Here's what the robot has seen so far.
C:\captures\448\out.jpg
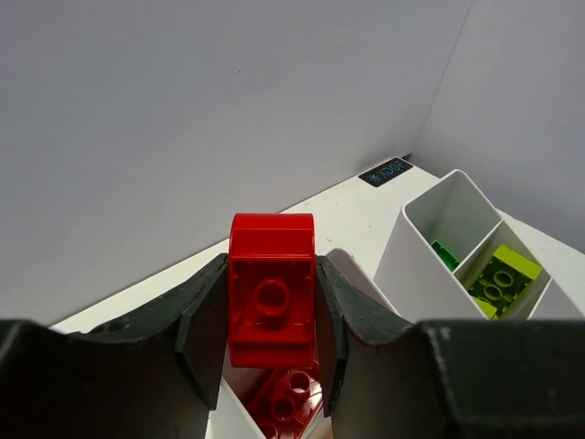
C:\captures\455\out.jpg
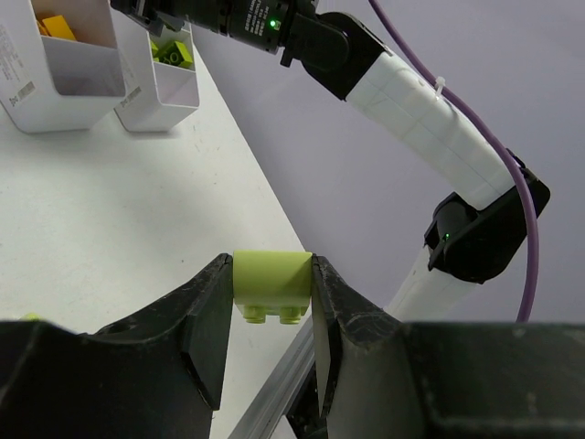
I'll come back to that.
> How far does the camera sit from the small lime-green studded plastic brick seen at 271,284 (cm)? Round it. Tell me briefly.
About 14 cm from the camera.
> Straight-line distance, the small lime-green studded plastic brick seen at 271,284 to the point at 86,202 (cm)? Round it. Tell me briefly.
About 33 cm, straight-line.
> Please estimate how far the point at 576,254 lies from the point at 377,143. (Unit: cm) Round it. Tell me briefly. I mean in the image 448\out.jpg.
I get 29 cm.
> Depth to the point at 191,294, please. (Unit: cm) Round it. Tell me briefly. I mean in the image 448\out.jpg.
The point at 191,294 sits about 10 cm away.
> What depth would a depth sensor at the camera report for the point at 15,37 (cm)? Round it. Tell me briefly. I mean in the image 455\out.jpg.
About 32 cm.
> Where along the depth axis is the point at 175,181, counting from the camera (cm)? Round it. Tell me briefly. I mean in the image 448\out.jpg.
It's 30 cm away.
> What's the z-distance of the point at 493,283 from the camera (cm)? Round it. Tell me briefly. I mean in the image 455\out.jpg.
The point at 493,283 sits about 69 cm away.
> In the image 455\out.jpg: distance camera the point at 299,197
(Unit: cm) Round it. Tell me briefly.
The depth is 83 cm.
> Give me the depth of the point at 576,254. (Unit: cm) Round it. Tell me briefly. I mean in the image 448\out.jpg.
The depth is 45 cm.
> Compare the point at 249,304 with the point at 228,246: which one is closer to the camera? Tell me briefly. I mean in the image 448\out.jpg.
The point at 249,304 is nearer the lens.
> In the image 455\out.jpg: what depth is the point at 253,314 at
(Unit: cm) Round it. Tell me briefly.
Roughly 15 cm from the viewpoint.
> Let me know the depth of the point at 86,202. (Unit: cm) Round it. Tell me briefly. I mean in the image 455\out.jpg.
39 cm from the camera.
